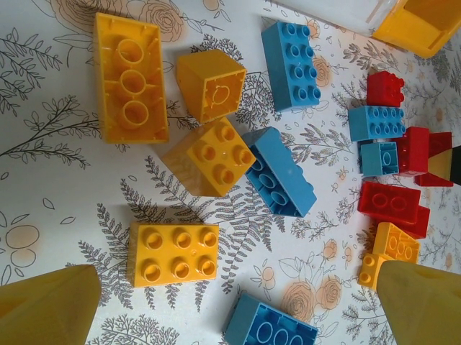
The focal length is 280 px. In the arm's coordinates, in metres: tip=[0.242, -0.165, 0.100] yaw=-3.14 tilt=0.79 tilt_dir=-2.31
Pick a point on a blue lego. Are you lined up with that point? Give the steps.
Blue lego: at (277, 179)
Spot straight below the gripper: (166, 248)
Error right in the picture: about 0.069 m
Error up in the picture: about 0.039 m
Picture right, in the arm's axes = (cos(yaw), sin(yaw)) = (cos(-3.14), sin(-3.14)) = (-1.000, -0.002)
Picture up, in the arm's axes = (-sin(yaw), cos(yaw)) = (0.002, -1.000)
Move = error right * picture right + error up * picture up = 0.069 * (-1.000, -0.002) + 0.039 * (0.002, -1.000) = (-0.069, -0.039) m
Target = tip + move = (0.242, -0.165) + (-0.069, -0.039) = (0.173, -0.204) m
Length of the move = sqrt((-0.069)^2 + (-0.039)^2) = 0.079 m
Lined up (within 0.02 m)? 0.079 >= 0.02, so no
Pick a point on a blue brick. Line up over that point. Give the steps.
Blue brick: at (289, 53)
Spot straight below the gripper: (166, 248)
Error right in the picture: about 0.089 m
Error up in the picture: about 0.132 m
Picture right, in the arm's axes = (cos(yaw), sin(yaw)) = (cos(-3.14), sin(-3.14)) = (-1.000, -0.002)
Picture up, in the arm's axes = (-sin(yaw), cos(yaw)) = (0.002, -1.000)
Move = error right * picture right + error up * picture up = 0.089 * (-1.000, -0.002) + 0.132 * (0.002, -1.000) = (-0.089, -0.132) m
Target = tip + move = (0.242, -0.165) + (-0.089, -0.132) = (0.153, -0.297) m
Length of the move = sqrt((-0.089)^2 + (-0.132)^2) = 0.159 m
Lined up to begin with (within 0.02 m)? 0.159 >= 0.02, so no
